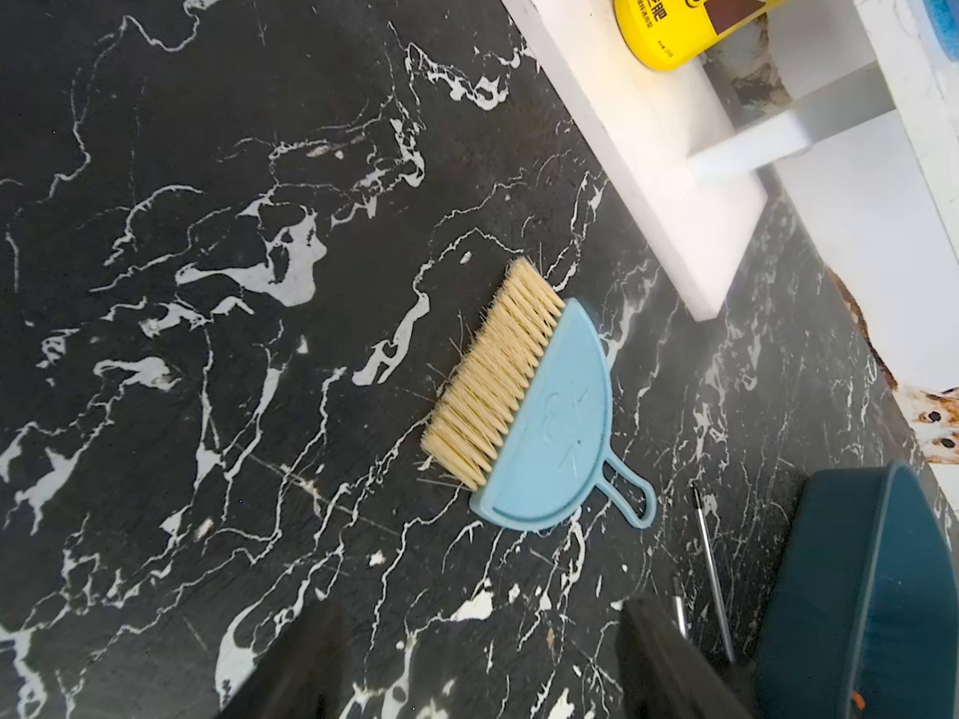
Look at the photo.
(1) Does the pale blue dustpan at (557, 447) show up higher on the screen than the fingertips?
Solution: Yes.
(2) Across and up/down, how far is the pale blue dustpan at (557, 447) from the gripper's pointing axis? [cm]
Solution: 3.7 cm right / 8.6 cm down.
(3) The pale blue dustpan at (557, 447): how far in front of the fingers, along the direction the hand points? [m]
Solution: 0.157 m.
